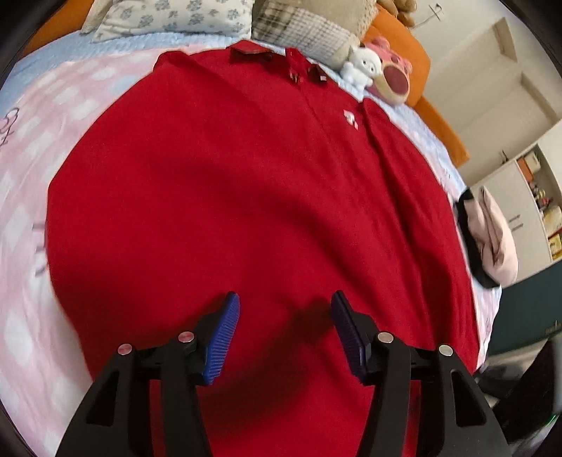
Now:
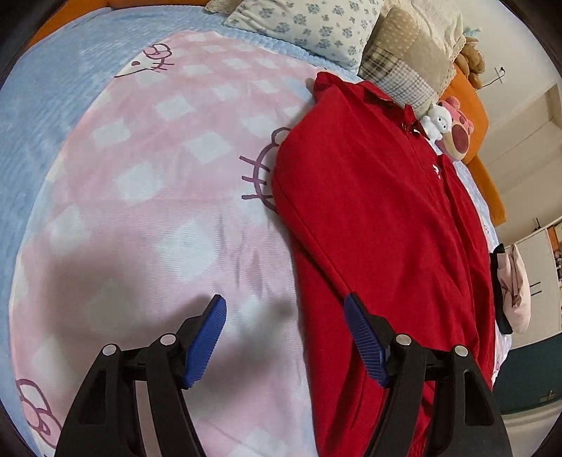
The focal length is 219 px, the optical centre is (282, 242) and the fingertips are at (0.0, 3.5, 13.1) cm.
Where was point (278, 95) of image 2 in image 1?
[92, 113]
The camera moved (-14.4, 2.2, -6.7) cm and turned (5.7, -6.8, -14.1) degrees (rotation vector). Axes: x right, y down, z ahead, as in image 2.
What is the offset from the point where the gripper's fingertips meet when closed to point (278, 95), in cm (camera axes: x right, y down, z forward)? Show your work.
Same point in image 1: (92, 113)
Lens distortion: too large to triangulate
Depth by eye: about 23.8 cm
Right of the camera: about -0.6 cm
Down from the camera: about -19.1 cm
From the fingertips = (right, down, depth) - fingertips = (-0.6, -19.1, 23.8) - (0.0, 3.5, 13.1) = (-0.6, -22.6, 10.7) cm
Between the fingers? no
